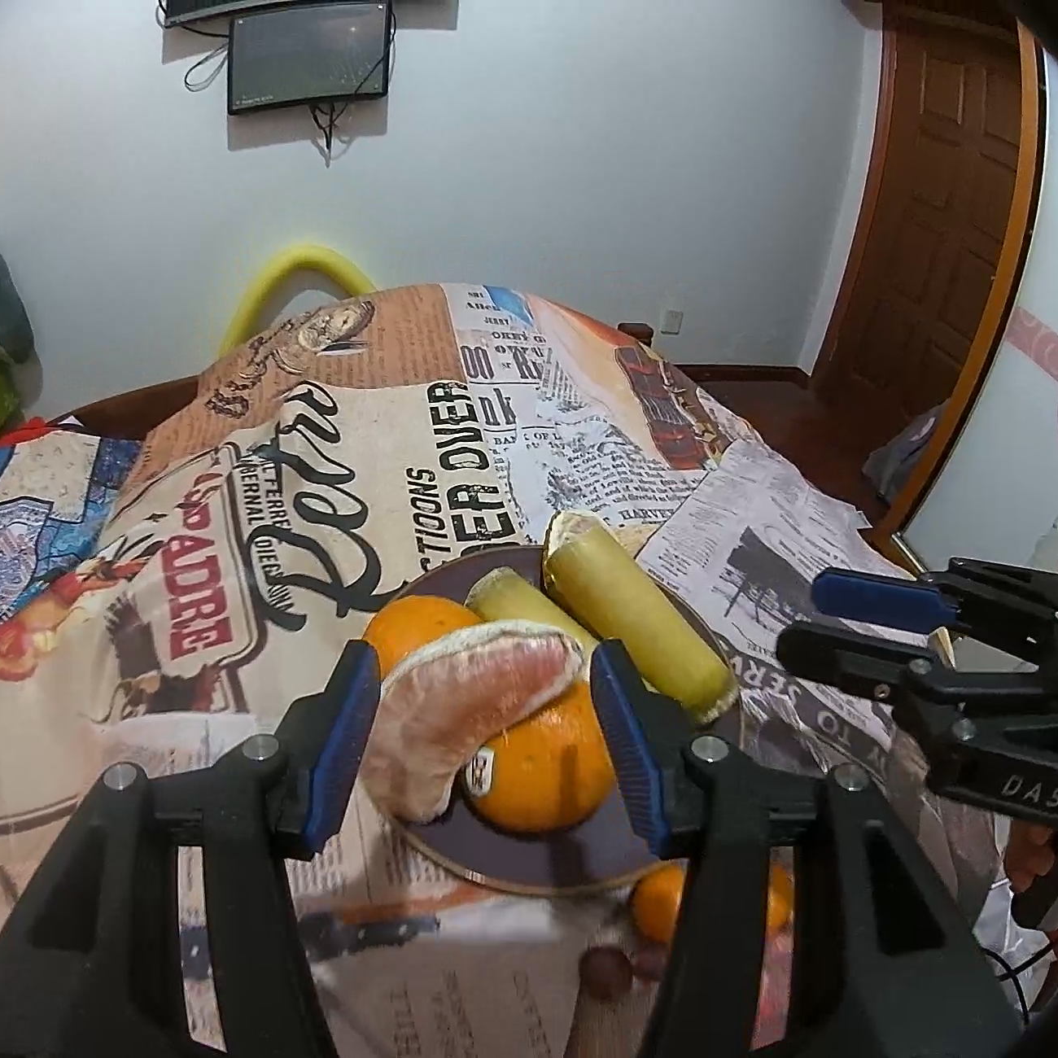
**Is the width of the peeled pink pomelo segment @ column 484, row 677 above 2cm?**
Yes

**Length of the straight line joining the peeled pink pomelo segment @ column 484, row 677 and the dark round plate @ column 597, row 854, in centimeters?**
9.9cm

